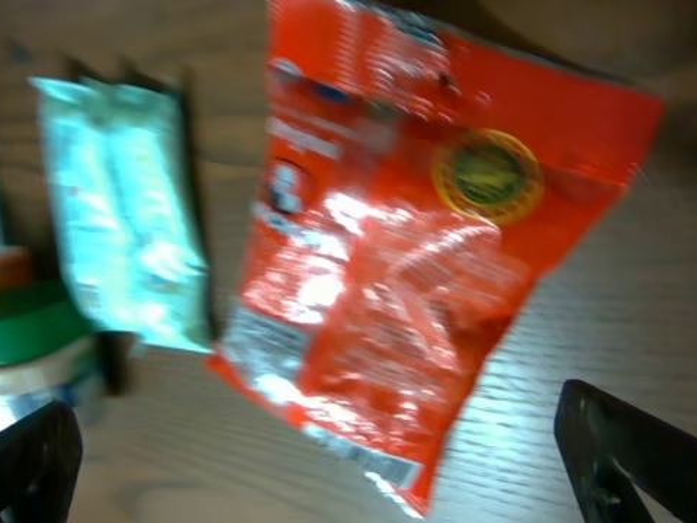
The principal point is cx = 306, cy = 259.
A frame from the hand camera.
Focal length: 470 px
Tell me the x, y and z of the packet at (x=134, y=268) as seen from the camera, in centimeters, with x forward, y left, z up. (22.0, 8.0, -0.4)
